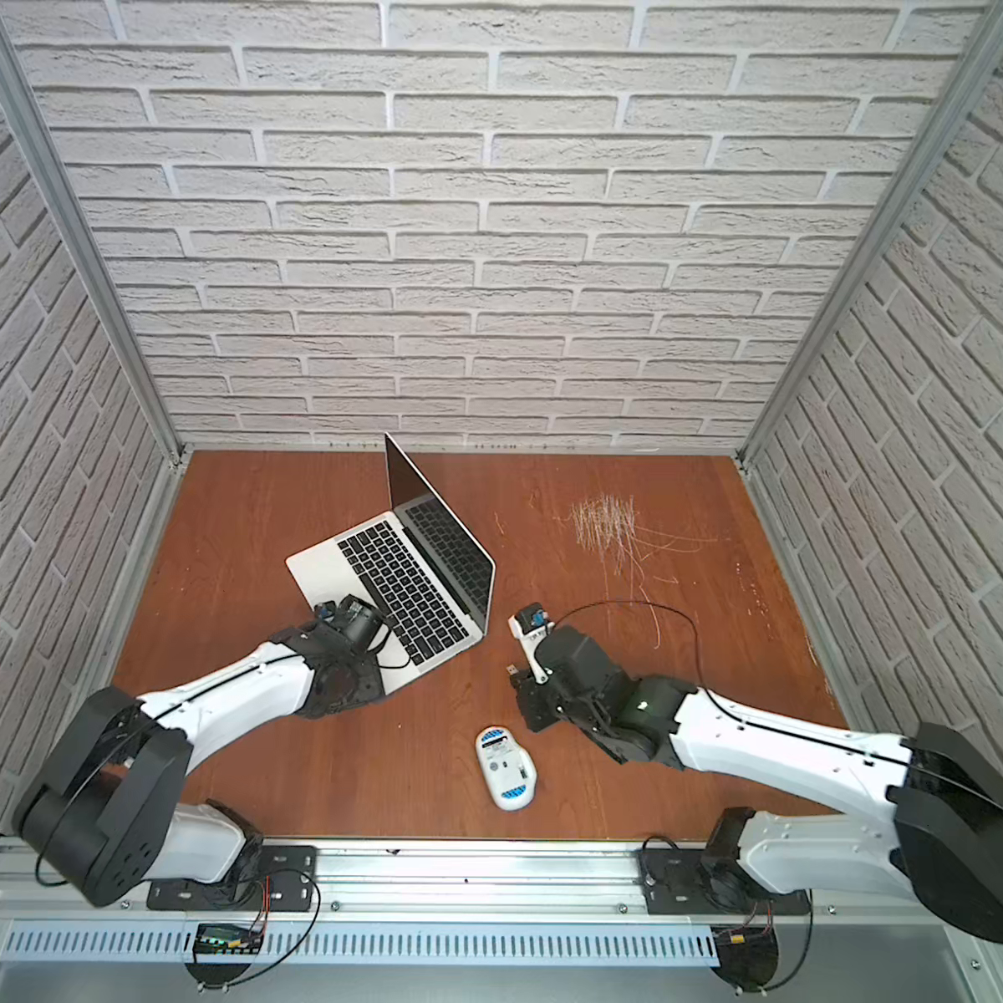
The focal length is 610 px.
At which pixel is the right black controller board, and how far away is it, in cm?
(745, 953), 72.5 cm
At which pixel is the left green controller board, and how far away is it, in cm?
(212, 939), 73.6 cm
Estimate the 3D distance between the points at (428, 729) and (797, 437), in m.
0.85
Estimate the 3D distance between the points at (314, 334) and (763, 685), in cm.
93.3
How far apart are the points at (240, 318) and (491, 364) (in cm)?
45.0
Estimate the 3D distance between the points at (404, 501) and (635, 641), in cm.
47.1
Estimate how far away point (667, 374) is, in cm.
112.6
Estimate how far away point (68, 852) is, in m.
0.42
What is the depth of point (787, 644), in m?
0.98
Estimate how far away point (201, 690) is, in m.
0.52
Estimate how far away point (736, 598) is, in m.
1.03
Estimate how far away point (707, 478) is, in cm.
120.2
